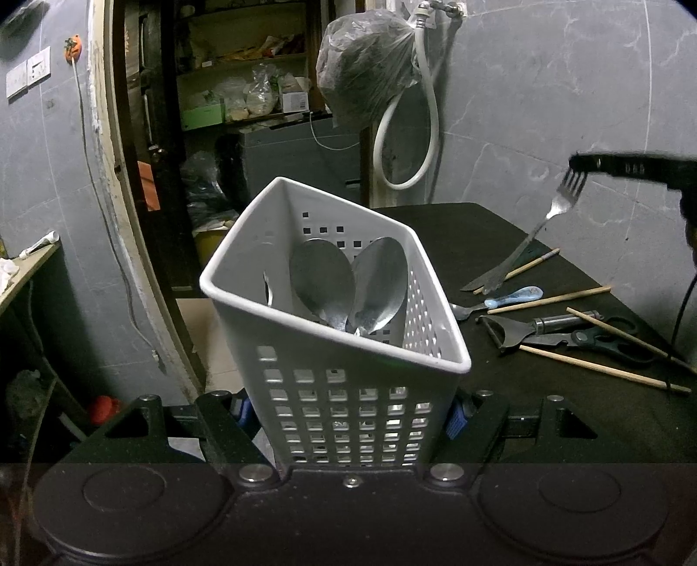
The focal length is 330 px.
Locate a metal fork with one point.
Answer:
[563,198]

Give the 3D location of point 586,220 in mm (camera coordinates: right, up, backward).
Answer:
(363, 124, -405)

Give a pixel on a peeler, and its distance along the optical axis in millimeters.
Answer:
[509, 328], 311 millimeters

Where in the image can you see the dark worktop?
[544, 392]

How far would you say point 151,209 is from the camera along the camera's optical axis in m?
1.38

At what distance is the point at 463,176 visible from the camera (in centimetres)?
70.7

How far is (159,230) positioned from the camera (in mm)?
1446

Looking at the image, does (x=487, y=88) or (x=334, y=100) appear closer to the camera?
(x=487, y=88)

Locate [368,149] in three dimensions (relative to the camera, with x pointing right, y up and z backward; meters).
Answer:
(0.046, 0.461, -0.922)

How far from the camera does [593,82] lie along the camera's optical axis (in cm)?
29.7

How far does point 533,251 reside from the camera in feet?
1.54

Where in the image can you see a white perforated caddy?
[343,392]

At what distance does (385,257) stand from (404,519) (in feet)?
0.48

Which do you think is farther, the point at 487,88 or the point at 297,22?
the point at 297,22

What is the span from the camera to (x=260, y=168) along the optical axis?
1086 mm

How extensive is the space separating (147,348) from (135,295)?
199 mm

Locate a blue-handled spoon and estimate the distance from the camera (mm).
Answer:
(514,297), 360 mm

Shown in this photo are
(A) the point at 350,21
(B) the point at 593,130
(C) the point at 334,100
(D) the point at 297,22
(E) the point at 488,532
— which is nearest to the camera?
(E) the point at 488,532

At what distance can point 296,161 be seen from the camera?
1091mm

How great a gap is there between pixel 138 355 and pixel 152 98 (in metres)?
1.16

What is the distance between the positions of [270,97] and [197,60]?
1.766ft

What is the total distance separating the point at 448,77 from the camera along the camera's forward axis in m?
0.64
